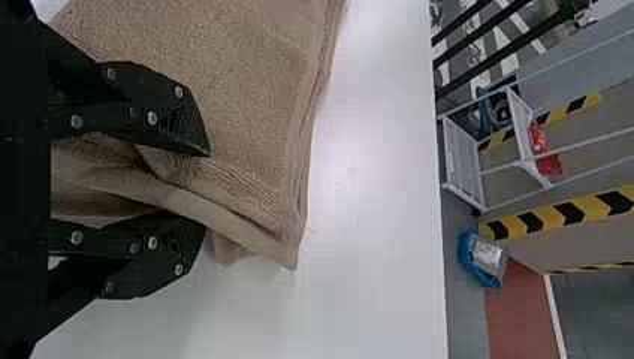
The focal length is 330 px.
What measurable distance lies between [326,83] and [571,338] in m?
2.941

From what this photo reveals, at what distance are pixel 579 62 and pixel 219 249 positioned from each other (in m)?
2.450

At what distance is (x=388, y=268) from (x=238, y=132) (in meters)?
0.171

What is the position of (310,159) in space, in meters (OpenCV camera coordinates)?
(-0.010, -0.016, 0.272)

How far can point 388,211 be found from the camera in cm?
31.3

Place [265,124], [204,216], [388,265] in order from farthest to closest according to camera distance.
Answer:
[388,265] > [265,124] > [204,216]

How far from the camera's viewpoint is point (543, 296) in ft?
7.510

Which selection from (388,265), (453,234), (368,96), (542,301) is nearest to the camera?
(388,265)

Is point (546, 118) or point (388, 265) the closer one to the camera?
point (388, 265)

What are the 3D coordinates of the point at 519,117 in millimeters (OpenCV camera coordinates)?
(1081, -332, 1763)

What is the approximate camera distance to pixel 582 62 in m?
1.897

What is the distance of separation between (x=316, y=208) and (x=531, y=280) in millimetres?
2595

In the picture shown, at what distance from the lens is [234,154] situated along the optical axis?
22.0cm

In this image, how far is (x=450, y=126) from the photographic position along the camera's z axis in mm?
2131

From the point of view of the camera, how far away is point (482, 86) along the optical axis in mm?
2767

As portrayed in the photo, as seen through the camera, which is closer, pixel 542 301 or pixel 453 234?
pixel 453 234

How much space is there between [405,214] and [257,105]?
0.181 m

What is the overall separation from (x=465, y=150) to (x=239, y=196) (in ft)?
7.174

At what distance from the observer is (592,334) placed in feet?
8.364

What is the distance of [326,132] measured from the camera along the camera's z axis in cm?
30.3

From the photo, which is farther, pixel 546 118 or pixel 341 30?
pixel 546 118

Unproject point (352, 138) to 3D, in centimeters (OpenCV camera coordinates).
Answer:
(3.0, -3.9, 32.3)

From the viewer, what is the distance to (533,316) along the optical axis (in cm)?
210.5
